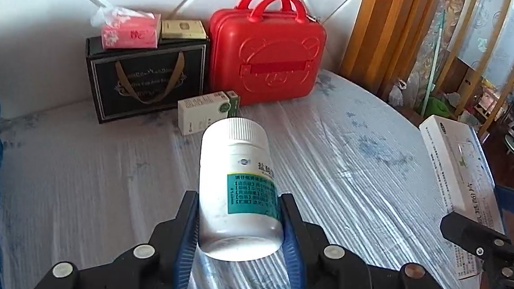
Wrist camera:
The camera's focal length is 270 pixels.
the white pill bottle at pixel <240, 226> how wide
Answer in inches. 1.2 inches
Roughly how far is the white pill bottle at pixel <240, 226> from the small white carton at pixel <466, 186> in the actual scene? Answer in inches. 6.4 inches
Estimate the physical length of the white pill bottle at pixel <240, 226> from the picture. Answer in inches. 2.6 inches
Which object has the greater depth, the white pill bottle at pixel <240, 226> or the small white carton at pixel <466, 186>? the small white carton
